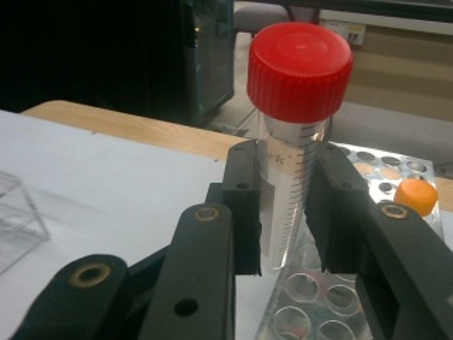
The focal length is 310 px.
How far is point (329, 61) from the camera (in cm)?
6.0
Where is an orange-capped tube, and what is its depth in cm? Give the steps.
Pixel: (415, 197)
Opposite edges: (400, 185), (434, 204)
Span in the image = sqrt((434 - 400)^2 + (204 - 185)^2) = 39 px
Physical span ≈ 2.0 cm
Depth = focal length * physical span / span in the image = 310 * 2.0 / 39 = 15.9 cm
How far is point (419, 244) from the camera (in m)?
0.061
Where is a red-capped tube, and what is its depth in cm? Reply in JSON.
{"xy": [293, 135], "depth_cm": 7.2}
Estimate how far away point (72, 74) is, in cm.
129.8
